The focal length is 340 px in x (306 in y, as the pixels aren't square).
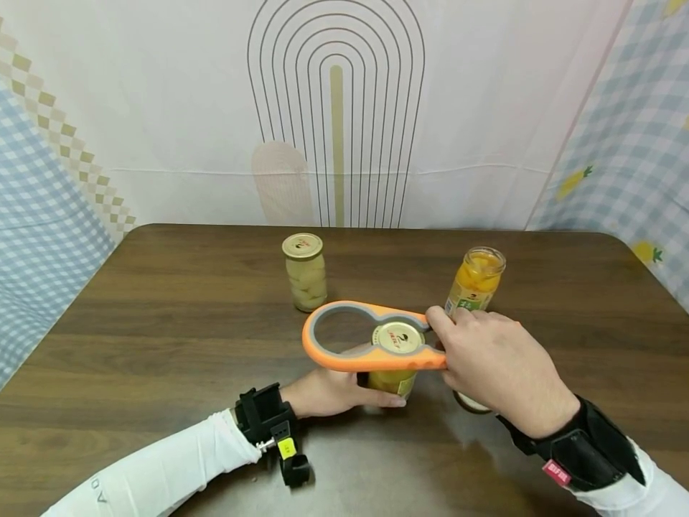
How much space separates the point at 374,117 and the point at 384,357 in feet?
1.308

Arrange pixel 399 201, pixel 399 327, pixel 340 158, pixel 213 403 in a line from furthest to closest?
pixel 399 201, pixel 340 158, pixel 213 403, pixel 399 327

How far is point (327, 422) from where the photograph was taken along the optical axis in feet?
1.407

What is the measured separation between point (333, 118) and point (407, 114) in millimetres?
114

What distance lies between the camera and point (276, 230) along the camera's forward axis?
27.99 inches

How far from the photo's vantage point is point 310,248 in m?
0.460

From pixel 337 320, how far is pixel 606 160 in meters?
0.581

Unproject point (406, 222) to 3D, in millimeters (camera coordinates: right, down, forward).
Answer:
(128, -82, 704)

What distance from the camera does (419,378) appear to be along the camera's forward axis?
0.476 m

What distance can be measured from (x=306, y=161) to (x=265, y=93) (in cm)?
13.1

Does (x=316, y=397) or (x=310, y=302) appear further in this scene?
(x=310, y=302)

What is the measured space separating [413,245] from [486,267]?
235mm

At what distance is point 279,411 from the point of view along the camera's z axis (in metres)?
0.362

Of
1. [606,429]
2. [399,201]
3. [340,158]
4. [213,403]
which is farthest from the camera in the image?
[399,201]

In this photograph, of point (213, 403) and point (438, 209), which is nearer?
point (213, 403)

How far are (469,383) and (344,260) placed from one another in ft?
1.241

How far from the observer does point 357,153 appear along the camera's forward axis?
0.573m

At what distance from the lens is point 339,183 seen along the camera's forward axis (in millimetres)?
624

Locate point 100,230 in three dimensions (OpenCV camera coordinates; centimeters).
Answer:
(-43.9, -5.5, 61.7)

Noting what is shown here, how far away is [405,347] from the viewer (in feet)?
1.139

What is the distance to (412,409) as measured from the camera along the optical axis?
0.437 m

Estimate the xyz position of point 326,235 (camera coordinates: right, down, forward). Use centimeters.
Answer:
(-3.6, -5.3, 70.5)

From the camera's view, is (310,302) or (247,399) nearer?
(247,399)
